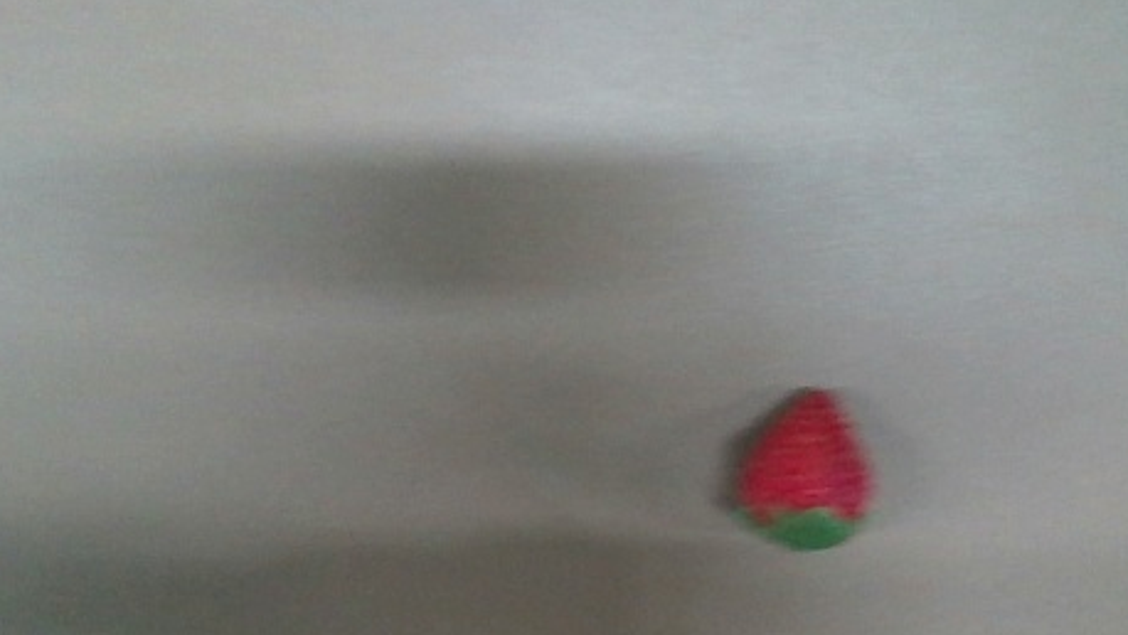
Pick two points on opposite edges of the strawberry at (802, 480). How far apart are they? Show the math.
True size ~ 3.4 cm
Edges: (749, 526), (858, 433)
Apparent size = sqrt((858 - 749)**2 + (526 - 433)**2) = 143 px
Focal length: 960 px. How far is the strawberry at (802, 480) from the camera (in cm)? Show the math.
Distance from the camera = focal length * true size / apparent size = 960 * 3.4 / 143 = 22.8 cm
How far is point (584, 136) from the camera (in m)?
0.22
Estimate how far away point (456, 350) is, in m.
0.23
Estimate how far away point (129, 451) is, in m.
0.24
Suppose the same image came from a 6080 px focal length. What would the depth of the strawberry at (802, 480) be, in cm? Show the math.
Distance from the camera = focal length * true size / apparent size = 6080 * 3.4 / 143 = 144.6 cm
